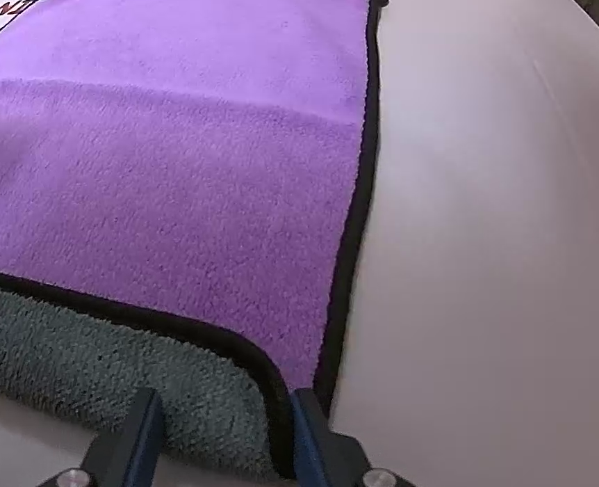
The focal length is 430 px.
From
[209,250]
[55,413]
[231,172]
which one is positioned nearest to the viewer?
[55,413]

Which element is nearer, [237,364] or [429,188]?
[237,364]

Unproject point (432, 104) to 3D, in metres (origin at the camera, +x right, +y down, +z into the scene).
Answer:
(0.081, -0.082, 0.235)

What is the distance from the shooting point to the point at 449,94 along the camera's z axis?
0.802 feet

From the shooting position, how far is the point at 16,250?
14.5cm

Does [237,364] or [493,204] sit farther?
[493,204]

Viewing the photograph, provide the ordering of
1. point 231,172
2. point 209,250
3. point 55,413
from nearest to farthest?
point 55,413
point 209,250
point 231,172

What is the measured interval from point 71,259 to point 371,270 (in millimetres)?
117

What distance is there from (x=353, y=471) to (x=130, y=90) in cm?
20.8

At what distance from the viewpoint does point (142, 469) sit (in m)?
0.08

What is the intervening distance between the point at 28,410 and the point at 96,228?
0.249ft

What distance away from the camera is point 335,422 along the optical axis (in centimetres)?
13.0

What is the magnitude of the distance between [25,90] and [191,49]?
10.4 cm

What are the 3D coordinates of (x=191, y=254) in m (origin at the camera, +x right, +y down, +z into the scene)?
(-0.040, 0.004, 0.154)

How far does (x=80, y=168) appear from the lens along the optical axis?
0.565 feet

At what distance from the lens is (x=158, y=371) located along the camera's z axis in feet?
0.41

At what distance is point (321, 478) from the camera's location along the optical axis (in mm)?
80

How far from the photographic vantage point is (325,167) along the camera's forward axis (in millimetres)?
188

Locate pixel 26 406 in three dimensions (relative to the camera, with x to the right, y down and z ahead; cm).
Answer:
(-9.3, 5.5, 11.6)

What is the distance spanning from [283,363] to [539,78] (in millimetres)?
313

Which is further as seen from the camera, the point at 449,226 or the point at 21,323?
the point at 449,226

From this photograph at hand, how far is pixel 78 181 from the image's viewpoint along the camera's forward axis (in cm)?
16.8

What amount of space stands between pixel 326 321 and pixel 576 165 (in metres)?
0.21
